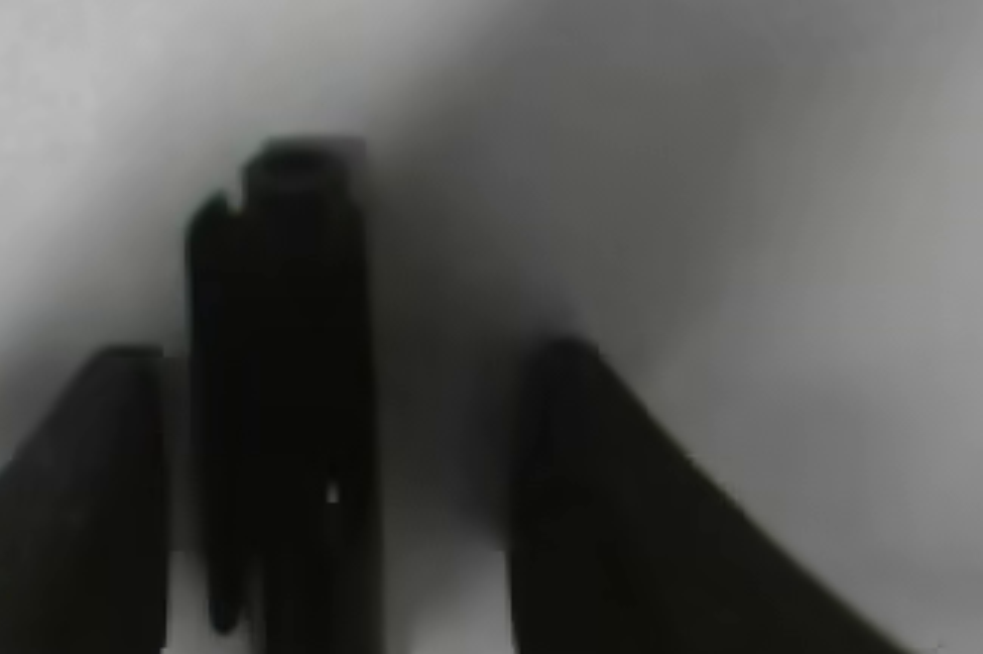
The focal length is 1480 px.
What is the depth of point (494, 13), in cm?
10.2
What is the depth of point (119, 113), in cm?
10.5
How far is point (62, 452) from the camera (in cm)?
9.9
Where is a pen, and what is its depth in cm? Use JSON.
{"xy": [279, 264], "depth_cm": 10.4}
